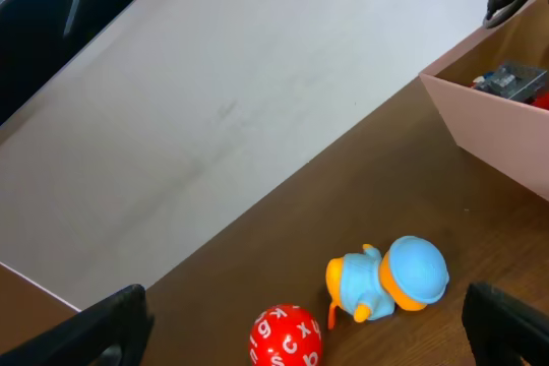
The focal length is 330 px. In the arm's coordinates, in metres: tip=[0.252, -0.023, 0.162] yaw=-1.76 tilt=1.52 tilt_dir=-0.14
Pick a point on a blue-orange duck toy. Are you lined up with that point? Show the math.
Blue-orange duck toy: at (373, 281)
Going straight down, the gripper lands: below the picture
Offset right in the picture ≈ -0.036 m
Offset up in the picture ≈ 0.134 m
Picture right, in the arm's axes = (cos(yaw), sin(yaw)) = (cos(-1.76), sin(-1.76)) = (-0.188, -0.982)
Picture up, in the arm's axes = (-sin(yaw), cos(yaw)) = (0.982, -0.188)
Move = offset right * picture right + offset up * picture up = -0.036 * (-0.188, -0.982) + 0.134 * (0.982, -0.188) = (0.138, 0.010) m
New position = tip + move = (0.252, -0.023) + (0.138, 0.010) = (0.390, -0.013) m
Length of the move = sqrt(0.138^2 + 0.010^2) = 0.138 m
Lined up (within 0.02 m)? 0.138 >= 0.02, so no
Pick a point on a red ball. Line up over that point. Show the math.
Red ball: at (285, 333)
Going straight down, the gripper lands: below the picture
Offset right in the picture ≈ -0.112 m
Offset up in the picture ≈ 0.104 m
Picture right, in the arm's axes = (cos(yaw), sin(yaw)) = (cos(-1.76), sin(-1.76)) = (-0.188, -0.982)
Picture up, in the arm's axes = (-sin(yaw), cos(yaw)) = (0.982, -0.188)
Move = offset right * picture right + offset up * picture up = -0.112 * (-0.188, -0.982) + 0.104 * (0.982, -0.188) = (0.123, 0.090) m
New position = tip + move = (0.252, -0.023) + (0.123, 0.090) = (0.375, 0.067) m
Length of the move = sqrt(0.123^2 + 0.090^2) = 0.152 m
Lined up to begin with (within 0.02 m)? 0.152 >= 0.02, so no
